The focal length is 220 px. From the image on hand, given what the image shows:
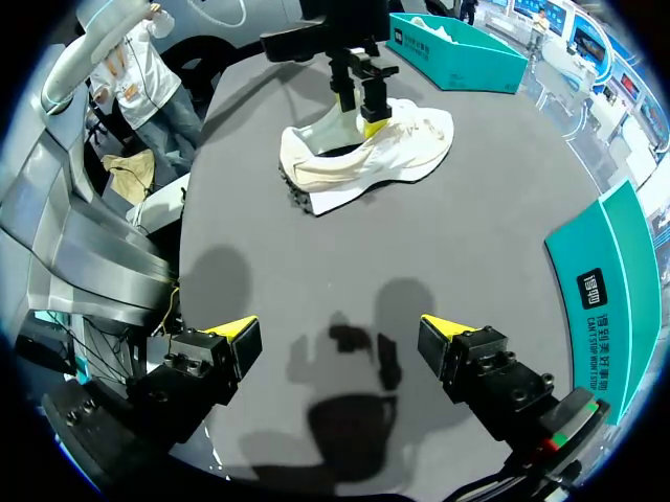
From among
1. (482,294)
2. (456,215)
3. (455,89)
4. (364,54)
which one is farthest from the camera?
(455,89)

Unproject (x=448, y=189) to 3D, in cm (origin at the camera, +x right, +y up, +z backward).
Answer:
(16.8, 7.9, -30.6)

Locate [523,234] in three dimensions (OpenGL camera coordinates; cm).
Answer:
(29.2, 1.0, -26.1)

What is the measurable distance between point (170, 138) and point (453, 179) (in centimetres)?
136.6

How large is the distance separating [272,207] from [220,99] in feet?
1.68

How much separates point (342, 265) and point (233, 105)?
1.793 feet

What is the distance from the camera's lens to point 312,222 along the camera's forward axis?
1.032 ft

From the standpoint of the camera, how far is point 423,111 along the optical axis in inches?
11.14

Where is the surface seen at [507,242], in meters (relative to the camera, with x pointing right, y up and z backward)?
(0.251, -0.002, -0.263)

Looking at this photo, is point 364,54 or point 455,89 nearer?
point 364,54

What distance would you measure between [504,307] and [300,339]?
0.907 ft

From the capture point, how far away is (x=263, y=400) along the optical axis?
228 millimetres

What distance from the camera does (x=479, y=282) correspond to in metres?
0.25

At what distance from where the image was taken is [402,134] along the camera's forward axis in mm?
260

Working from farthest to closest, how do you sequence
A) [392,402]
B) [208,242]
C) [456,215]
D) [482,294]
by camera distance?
[208,242] > [456,215] > [482,294] > [392,402]

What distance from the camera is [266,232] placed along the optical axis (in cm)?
31.8

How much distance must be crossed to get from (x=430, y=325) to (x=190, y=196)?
47.0 centimetres

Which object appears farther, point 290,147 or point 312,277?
point 312,277

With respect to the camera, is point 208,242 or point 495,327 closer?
point 495,327

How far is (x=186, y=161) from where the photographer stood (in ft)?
3.44

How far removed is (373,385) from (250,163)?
1.352 feet

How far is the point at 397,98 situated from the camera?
1.317 feet

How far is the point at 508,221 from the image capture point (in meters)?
0.27
